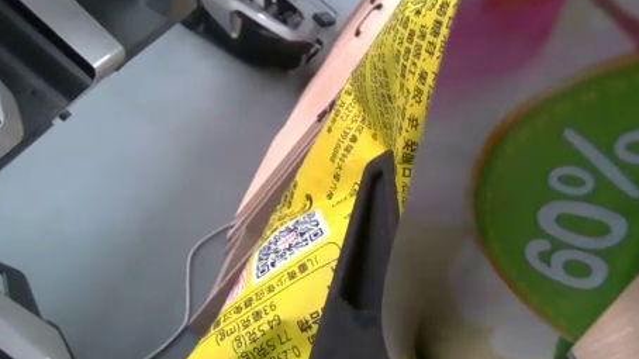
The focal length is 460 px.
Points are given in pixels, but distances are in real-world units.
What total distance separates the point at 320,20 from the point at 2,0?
231.6 cm

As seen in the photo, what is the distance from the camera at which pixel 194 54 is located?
1.966 m

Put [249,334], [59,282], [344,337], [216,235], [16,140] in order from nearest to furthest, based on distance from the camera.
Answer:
[344,337] → [249,334] → [16,140] → [59,282] → [216,235]

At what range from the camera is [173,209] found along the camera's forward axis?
1396 millimetres

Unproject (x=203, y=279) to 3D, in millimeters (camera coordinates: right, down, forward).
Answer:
(-313, 273, 1291)

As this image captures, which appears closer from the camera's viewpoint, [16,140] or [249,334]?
[249,334]

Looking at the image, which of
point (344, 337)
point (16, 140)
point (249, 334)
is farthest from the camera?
point (16, 140)

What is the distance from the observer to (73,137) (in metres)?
1.368

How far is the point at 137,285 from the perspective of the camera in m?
1.176

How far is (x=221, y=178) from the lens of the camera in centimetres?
159.6

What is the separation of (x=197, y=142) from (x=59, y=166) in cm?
45.6

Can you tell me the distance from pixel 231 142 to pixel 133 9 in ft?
4.090

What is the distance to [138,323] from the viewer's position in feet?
3.661

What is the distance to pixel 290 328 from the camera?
0.112 m

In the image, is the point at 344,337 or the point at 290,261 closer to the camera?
the point at 344,337

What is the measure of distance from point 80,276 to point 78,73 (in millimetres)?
841

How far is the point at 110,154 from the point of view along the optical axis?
1.400 metres

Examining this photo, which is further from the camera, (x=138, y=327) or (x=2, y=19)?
(x=138, y=327)

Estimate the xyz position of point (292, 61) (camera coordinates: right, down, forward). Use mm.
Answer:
(-124, -571, 2264)

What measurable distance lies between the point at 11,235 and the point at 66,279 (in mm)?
152

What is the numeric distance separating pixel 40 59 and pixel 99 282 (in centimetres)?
85.7

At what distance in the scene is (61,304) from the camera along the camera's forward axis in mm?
1055

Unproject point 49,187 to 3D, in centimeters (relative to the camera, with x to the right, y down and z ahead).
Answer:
(-66.8, 2.2, 122.4)
